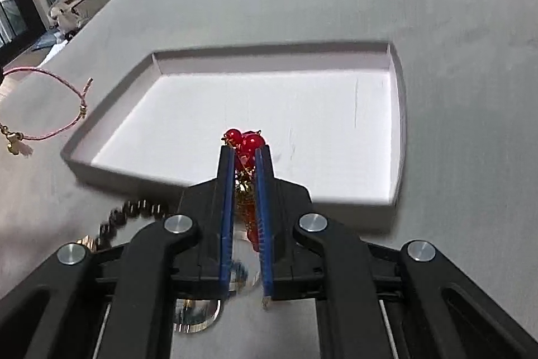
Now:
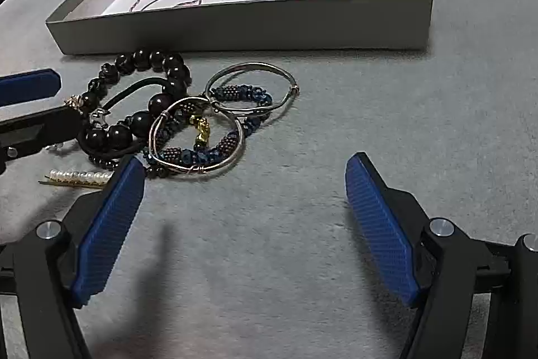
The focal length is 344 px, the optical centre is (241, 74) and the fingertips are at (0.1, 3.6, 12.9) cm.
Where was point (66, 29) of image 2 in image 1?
[80, 165]
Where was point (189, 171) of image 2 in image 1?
[177, 326]
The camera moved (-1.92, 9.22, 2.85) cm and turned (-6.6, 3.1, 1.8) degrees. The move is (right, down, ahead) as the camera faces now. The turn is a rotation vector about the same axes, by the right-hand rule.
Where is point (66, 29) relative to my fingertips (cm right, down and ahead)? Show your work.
Same point in image 1: (80, 165)
Lens distortion: too large to triangulate
Depth by eye: about 25.4 cm
Right of the camera: about -14.3 cm
Down from the camera: about -3.6 cm
From the fingertips = (right, down, depth) - fingertips = (-14.3, -3.6, 25.4) - (0.1, 3.6, 12.9) = (-14.4, -7.2, 12.5) cm
Is that point where the fingertips would close? no
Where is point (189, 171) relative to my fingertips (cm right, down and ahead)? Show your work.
Same point in image 1: (177, 326)
Lens distortion: too large to triangulate
Depth by eye: about 15.2 cm
Right of the camera: about -2.4 cm
Down from the camera: about 4.4 cm
From the fingertips = (right, down, depth) - fingertips = (-2.4, 4.4, 15.2) - (0.1, 3.6, 12.9) = (-2.5, 0.8, 2.3) cm
Is that point where the fingertips would close? no
